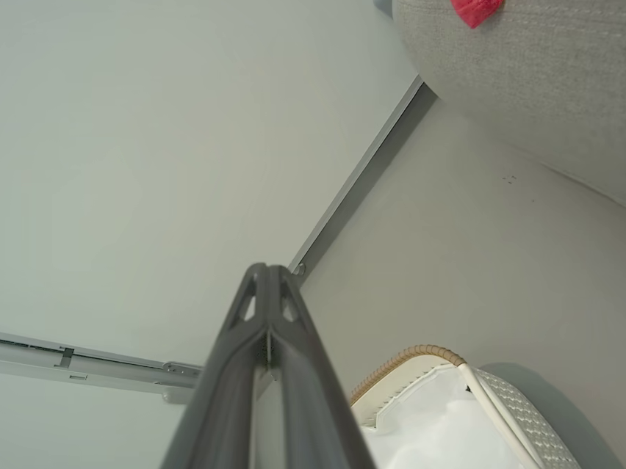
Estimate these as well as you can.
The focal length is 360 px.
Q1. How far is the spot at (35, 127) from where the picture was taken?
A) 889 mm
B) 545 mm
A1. B)

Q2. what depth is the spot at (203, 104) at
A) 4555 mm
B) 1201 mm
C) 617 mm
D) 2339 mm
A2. C)

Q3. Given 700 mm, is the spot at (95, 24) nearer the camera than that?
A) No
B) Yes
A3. B)

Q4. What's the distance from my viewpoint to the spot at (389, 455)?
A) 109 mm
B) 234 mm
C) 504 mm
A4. C)

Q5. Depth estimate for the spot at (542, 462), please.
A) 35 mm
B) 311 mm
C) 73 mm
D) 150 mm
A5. B)

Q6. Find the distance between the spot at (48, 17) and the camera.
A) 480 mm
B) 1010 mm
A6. A)

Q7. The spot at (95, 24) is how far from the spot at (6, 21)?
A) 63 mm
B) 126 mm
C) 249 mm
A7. B)

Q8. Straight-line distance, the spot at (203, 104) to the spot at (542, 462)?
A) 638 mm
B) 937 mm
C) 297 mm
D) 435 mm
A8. A)

